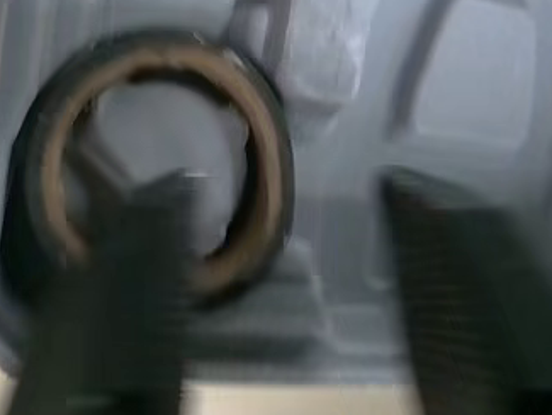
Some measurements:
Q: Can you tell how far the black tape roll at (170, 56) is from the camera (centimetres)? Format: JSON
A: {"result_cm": 9.8}
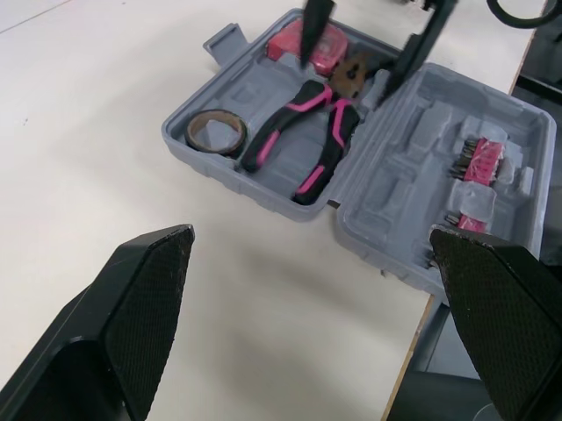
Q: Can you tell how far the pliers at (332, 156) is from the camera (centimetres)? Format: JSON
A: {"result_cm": 23.4}
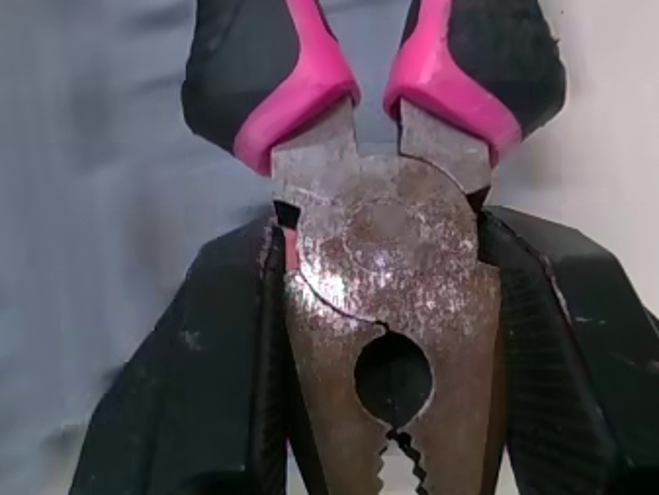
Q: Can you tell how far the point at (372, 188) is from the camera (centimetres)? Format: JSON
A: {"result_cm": 8.6}
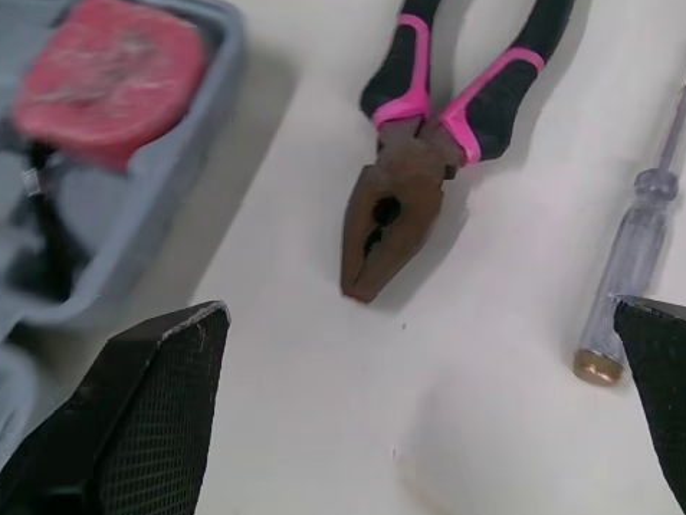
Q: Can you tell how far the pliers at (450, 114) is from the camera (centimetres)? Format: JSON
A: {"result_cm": 17.4}
